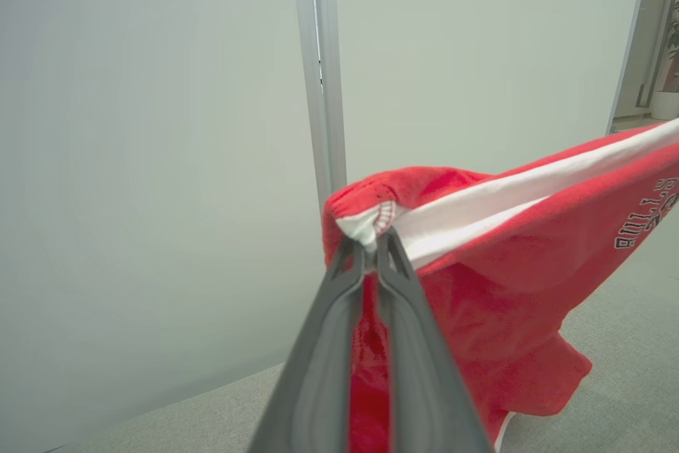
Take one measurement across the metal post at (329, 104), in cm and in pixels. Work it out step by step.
True span ~ 5.5 cm
Endpoints: (308, 106), (342, 104)
Span in pixels = sqrt((342 - 308)**2 + (106 - 104)**2) = 34 px
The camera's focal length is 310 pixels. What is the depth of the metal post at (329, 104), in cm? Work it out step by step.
Depth = focal length * true span / span in pixels = 310 * 5.5 / 34 = 50.1 cm
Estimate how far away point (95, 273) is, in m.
0.416
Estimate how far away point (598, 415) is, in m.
0.358
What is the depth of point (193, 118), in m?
0.422
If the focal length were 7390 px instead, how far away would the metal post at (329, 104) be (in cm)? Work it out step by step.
Depth = focal length * true span / span in pixels = 7390 * 5.5 / 34 = 1195.4 cm
